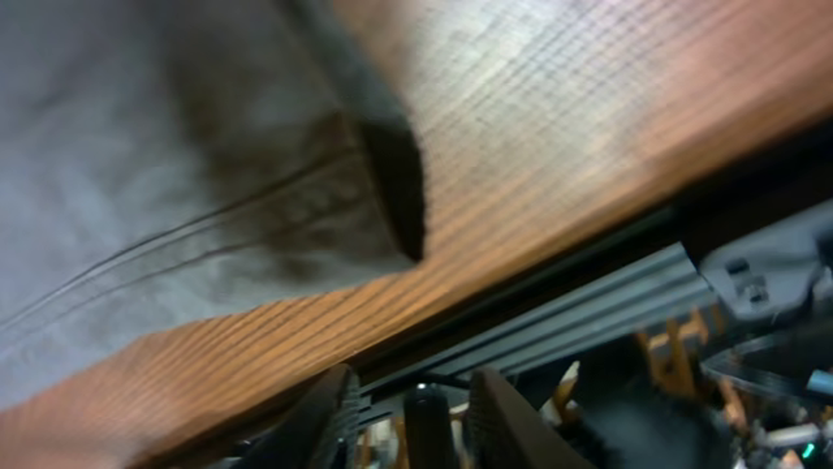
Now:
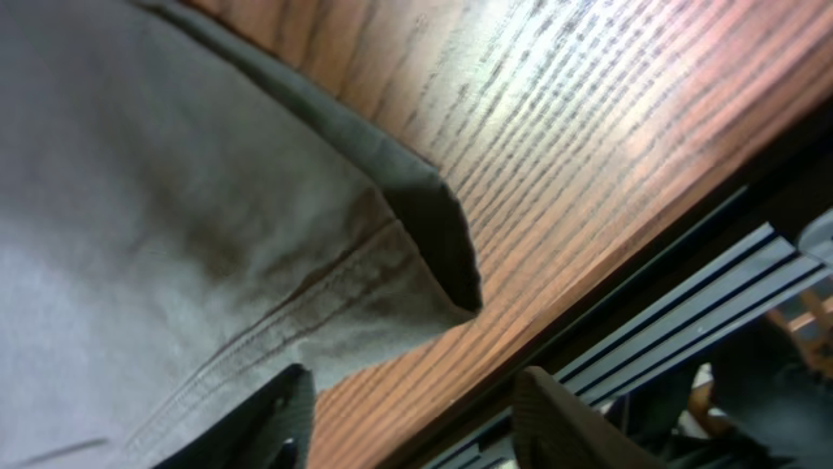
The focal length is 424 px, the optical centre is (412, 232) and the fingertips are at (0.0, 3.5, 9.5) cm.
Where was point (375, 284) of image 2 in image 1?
[322, 214]
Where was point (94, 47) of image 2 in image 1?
out of view
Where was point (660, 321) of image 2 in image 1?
[567, 313]
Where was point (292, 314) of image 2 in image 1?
[220, 227]
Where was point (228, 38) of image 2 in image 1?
out of view
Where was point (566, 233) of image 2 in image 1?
[509, 212]
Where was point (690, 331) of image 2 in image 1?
[587, 327]
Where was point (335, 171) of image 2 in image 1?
[305, 82]
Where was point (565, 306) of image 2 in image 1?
[486, 283]
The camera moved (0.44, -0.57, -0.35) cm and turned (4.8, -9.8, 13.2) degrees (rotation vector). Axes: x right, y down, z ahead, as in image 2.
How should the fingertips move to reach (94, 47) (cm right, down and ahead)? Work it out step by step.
Match in image 1: out of view, so can't triangulate
Estimated depth: about 7.8 cm
Right of the camera = (x - centre x) * depth / focal length = (94 - 412) * 7.8 / 424 = -5.9 cm
Down from the camera = (y - centre y) * depth / focal length = (47 - 232) * 7.8 / 424 = -3.4 cm
From the fingertips = (right, down, depth) - fingertips = (-5.9, -3.4, 7.8) - (0.0, 3.5, 9.5) = (-5.9, -6.9, -1.7) cm
Would the fingertips close on that exact spot? no
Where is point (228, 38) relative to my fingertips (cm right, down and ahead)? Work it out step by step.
Match in image 1: out of view, so can't triangulate
Estimated depth: about 8.2 cm
Right of the camera = (x - centre x) * depth / focal length = (228 - 412) * 8.2 / 424 = -3.6 cm
Down from the camera = (y - centre y) * depth / focal length = (38 - 232) * 8.2 / 424 = -3.8 cm
From the fingertips = (right, down, depth) - fingertips = (-3.6, -3.8, 8.2) - (0.0, 3.5, 9.5) = (-3.6, -7.3, -1.3) cm
Would the fingertips close on that exact spot? no
